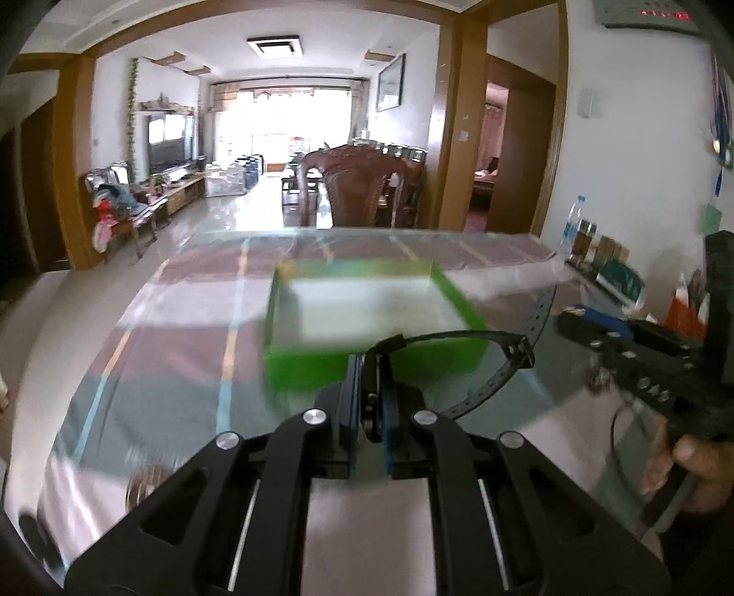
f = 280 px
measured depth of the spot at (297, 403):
0.30 metres
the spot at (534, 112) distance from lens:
2.31 metres
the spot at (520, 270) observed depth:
0.66 metres
